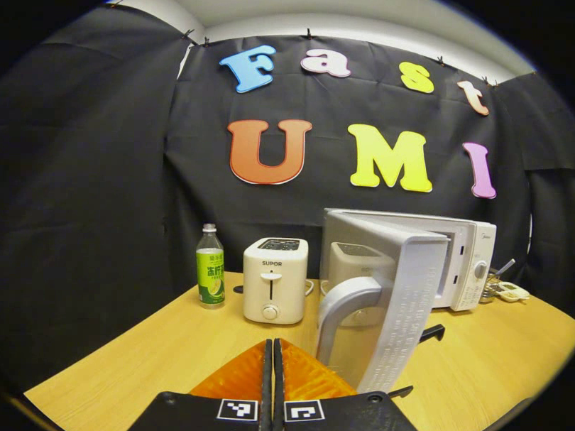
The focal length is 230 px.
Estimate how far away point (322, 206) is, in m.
0.744
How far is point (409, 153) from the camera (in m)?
0.696
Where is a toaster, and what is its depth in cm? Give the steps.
Location: (273, 255)
Opposite edges: (243, 278), (305, 282)
Span in the image = sqrt((305 - 243)**2 + (282 - 278)**2) = 62 px
True span ~ 11.0 cm
Distance from the camera = focal length * true span / span in the image = 230 * 11.0 / 62 = 40.8 cm
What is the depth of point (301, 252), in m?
0.407
